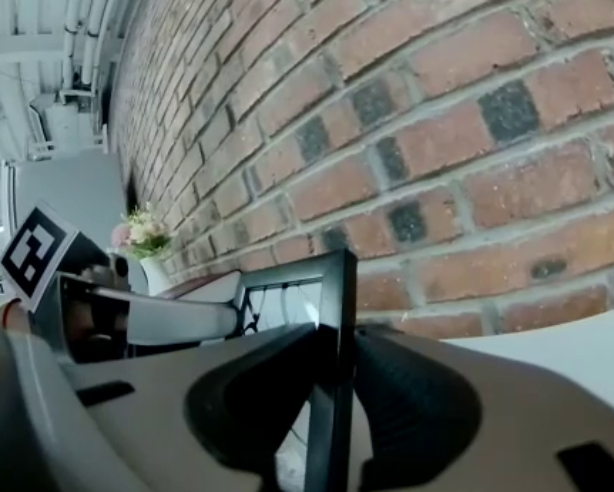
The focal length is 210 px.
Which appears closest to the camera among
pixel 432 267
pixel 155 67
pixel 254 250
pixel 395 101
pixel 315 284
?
pixel 315 284

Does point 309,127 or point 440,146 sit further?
point 309,127

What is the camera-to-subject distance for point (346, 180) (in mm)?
205

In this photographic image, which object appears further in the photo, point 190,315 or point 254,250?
point 254,250

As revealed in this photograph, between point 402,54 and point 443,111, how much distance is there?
65mm

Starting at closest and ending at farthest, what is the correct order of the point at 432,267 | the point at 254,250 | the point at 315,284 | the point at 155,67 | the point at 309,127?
the point at 315,284 → the point at 432,267 → the point at 309,127 → the point at 254,250 → the point at 155,67

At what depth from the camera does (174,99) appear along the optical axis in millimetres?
412

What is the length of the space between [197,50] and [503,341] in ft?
2.10

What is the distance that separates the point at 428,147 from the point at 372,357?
6.27 inches

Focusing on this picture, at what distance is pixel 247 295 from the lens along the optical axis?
0.526 ft

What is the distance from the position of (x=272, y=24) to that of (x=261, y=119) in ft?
0.43

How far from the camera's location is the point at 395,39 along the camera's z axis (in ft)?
0.42

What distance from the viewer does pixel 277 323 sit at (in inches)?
5.43

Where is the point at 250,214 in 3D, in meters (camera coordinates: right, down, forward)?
(-0.088, -0.047, 0.324)

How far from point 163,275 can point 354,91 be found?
58.0 cm

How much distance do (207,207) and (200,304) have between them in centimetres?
32.1

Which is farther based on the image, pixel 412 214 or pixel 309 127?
pixel 309 127

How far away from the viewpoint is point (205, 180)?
388 millimetres

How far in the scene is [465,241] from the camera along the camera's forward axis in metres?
0.15

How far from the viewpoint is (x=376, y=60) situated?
145mm

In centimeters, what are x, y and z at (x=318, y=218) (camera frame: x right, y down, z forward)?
(1.3, -3.1, 24.3)

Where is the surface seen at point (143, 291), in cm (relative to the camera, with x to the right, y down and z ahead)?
(-70.3, 21.0, 82.5)

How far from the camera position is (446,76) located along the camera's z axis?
0.12m
